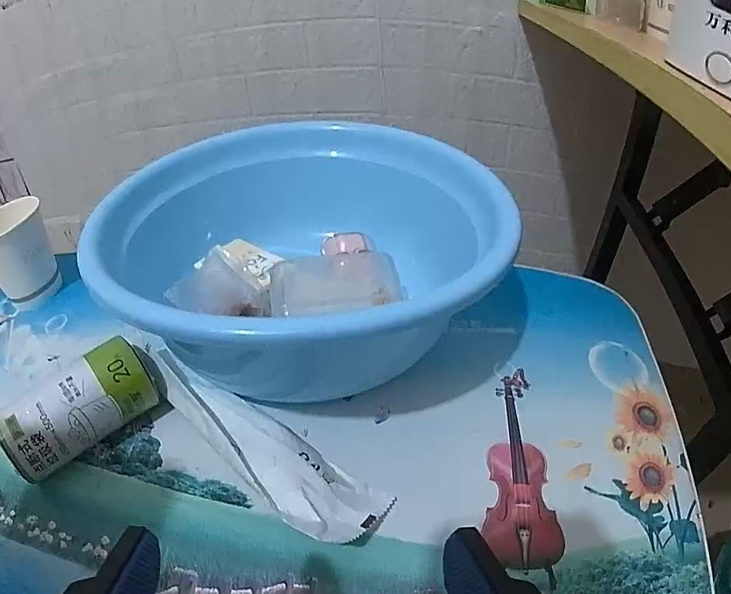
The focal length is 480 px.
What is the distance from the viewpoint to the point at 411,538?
208mm

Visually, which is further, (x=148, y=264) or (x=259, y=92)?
(x=259, y=92)

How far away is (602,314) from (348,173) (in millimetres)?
225

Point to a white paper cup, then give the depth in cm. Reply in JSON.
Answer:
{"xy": [14, 251], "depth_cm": 30.8}

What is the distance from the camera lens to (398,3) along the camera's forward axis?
58.1 cm

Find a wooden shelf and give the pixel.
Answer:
[692, 102]

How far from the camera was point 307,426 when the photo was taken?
10.15 inches

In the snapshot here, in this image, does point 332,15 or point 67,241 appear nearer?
point 332,15

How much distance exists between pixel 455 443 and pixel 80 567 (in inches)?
8.38

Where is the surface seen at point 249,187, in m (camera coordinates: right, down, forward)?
(-0.089, -0.089, 0.366)

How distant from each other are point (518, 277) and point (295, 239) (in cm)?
18.1

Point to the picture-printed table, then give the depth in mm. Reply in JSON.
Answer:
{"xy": [575, 353], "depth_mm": 312}

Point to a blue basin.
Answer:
(300, 353)

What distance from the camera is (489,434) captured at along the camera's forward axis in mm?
258

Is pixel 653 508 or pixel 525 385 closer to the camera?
pixel 653 508

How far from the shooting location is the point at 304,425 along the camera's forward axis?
25.8cm

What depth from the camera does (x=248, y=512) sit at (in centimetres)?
21.5

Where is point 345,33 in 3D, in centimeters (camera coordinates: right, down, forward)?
(-1.5, -38.2, 61.6)

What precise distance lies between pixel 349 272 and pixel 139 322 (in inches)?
3.69

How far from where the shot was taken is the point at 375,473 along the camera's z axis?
0.236 m

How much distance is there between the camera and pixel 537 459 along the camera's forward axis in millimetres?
245

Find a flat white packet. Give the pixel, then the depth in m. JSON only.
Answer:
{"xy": [281, 459], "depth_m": 0.220}
